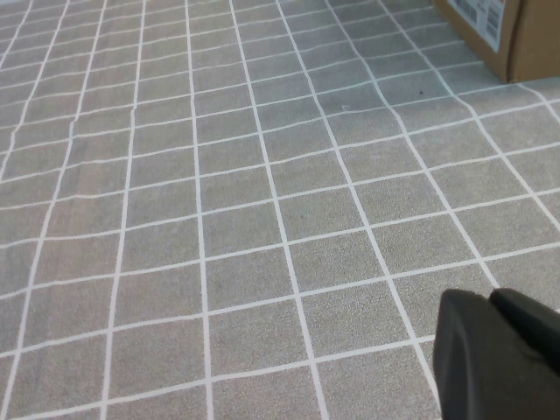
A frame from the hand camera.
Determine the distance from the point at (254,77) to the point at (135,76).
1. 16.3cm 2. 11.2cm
2.
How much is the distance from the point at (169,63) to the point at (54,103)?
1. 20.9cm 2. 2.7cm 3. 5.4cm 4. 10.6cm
4.
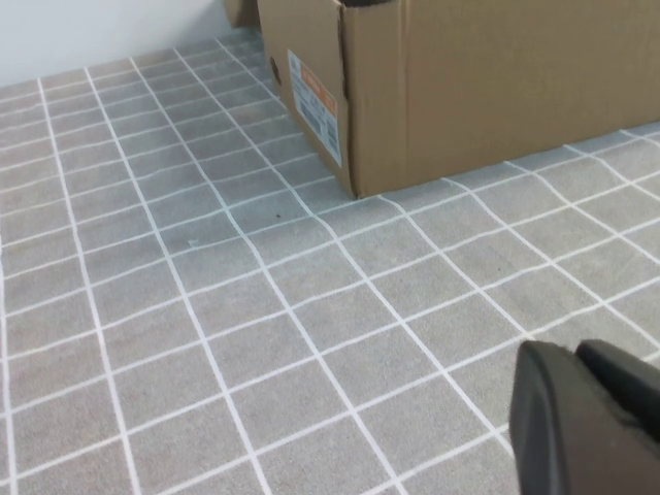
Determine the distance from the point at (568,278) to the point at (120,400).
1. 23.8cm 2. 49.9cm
1.
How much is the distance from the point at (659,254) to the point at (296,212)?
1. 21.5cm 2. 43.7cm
1.
